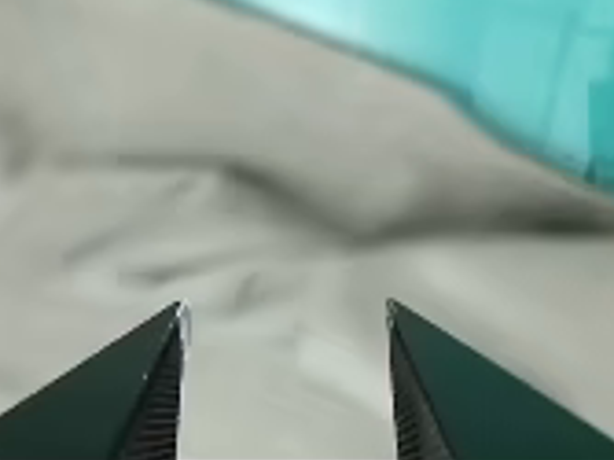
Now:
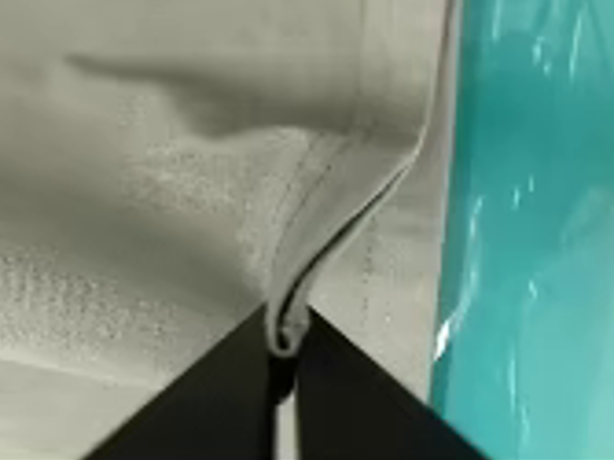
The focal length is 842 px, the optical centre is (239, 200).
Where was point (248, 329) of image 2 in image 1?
on the gripper
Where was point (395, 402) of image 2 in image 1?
on the gripper
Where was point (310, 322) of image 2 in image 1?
on the gripper
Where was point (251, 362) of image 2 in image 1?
on the gripper
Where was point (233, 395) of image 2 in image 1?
on the gripper
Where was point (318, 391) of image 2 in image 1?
on the gripper
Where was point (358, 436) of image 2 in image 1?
on the gripper
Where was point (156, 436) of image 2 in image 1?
on the gripper
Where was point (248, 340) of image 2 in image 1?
on the gripper
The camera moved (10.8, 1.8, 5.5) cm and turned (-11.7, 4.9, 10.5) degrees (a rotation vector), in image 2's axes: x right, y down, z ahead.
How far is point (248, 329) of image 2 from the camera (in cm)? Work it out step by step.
Match in image 1: it moves with the camera, so can't triangulate
Depth ≈ 15.0 cm
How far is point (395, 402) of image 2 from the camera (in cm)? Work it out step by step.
Match in image 1: it moves with the camera, so can't triangulate
Depth ≈ 11.9 cm
